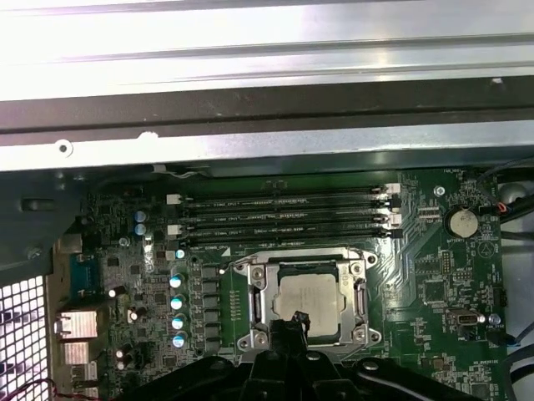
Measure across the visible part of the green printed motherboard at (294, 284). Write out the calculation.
True size ≈ 29.4 cm
Opposite edges: (100, 284), (502, 284)
Apparent size = 502 - 100 = 402 px
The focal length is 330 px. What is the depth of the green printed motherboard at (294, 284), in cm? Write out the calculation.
Depth = focal length * true size / apparent size = 330 * 29.4 / 402 = 24.1 cm
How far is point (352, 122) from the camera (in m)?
0.09
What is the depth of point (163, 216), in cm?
23.9
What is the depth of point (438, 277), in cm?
24.0
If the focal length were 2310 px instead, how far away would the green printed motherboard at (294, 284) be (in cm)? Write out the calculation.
Depth = focal length * true size / apparent size = 2310 * 29.4 / 402 = 168.9 cm
